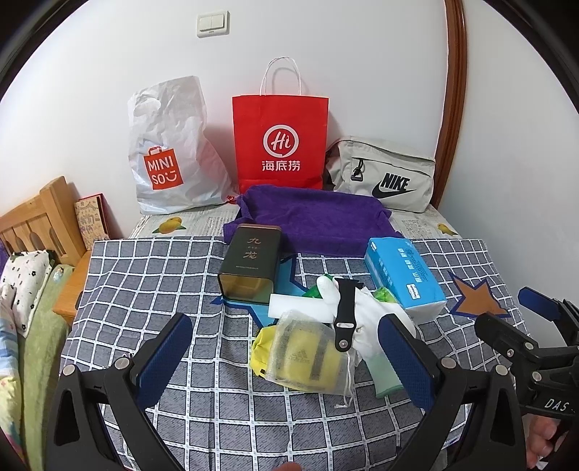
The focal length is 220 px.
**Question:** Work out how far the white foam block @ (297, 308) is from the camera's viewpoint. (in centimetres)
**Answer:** 26.1 cm

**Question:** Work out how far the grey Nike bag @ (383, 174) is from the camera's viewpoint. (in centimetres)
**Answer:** 53.3 cm

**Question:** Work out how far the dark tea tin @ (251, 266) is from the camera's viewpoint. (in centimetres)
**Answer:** 30.4 cm

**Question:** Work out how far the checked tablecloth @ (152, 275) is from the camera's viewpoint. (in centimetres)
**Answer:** 35.6 cm

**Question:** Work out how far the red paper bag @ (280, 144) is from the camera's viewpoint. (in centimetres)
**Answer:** 49.9 cm

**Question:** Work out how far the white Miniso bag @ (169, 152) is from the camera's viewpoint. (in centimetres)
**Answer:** 39.3 cm

